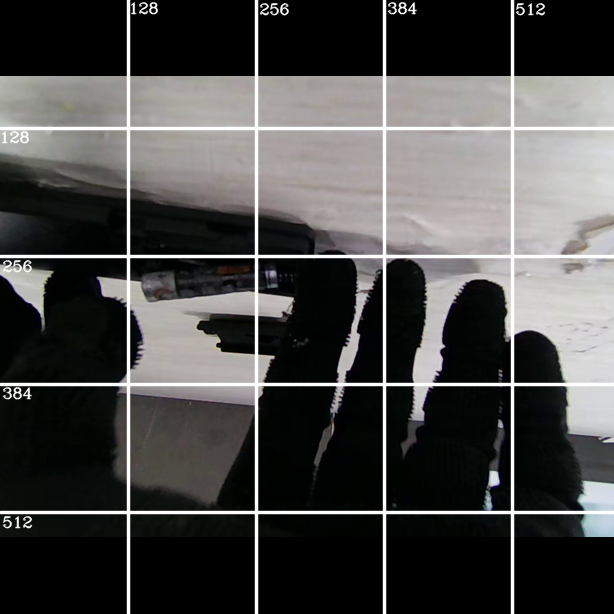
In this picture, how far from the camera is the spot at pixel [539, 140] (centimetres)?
6.9

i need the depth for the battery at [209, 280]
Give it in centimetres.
10.9

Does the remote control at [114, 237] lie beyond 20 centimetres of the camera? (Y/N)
N

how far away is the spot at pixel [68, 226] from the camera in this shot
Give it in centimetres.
9.5

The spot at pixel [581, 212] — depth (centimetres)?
8.5

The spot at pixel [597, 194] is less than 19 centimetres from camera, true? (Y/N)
Y

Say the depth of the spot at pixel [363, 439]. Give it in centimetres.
8.6

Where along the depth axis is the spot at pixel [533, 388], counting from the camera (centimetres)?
9.5

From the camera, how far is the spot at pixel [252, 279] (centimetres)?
10.9

